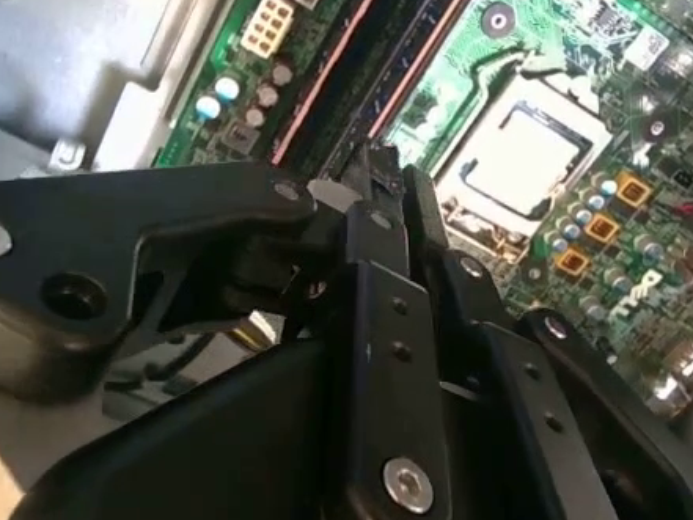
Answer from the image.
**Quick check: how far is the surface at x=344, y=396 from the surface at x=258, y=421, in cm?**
1.0

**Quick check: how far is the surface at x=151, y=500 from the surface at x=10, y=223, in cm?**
3.7

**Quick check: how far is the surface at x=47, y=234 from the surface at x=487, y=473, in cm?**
6.2

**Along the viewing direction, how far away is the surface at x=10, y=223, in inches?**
2.9

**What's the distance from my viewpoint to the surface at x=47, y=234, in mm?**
74

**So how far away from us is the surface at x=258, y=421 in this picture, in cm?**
7.3

